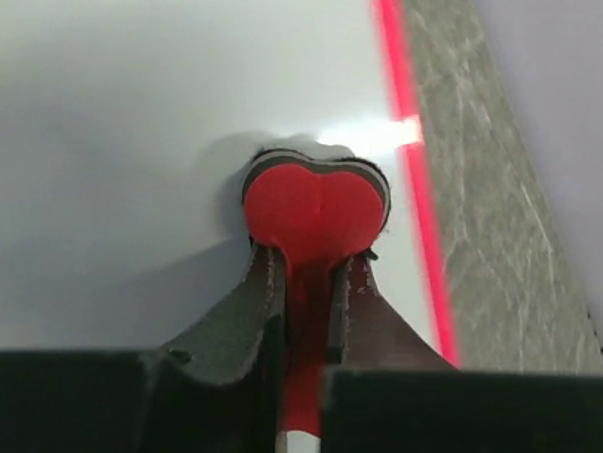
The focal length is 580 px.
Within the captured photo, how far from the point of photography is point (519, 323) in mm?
629

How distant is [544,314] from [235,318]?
2.136 feet

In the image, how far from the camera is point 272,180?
0.13 metres

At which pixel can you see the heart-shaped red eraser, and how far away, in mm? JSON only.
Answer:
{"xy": [314, 207], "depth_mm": 129}

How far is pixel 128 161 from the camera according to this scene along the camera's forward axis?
0.15 meters

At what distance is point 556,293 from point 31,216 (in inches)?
26.39

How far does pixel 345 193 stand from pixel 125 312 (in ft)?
0.21

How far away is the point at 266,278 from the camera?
0.368 feet

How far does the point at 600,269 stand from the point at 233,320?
2.593ft

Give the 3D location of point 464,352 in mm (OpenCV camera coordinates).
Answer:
(156, 121, 556)

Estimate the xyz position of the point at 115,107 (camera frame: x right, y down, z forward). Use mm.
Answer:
(-45, -29, 144)

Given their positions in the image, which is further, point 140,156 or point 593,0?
point 593,0

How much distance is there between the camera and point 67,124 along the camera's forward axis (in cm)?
14.3

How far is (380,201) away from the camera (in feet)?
0.43

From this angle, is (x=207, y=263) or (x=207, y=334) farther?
(x=207, y=263)

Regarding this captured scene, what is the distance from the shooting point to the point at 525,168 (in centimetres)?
67.8

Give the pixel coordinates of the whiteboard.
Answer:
[80,75]

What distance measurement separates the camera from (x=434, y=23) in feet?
1.91

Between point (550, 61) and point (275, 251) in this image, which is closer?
point (275, 251)
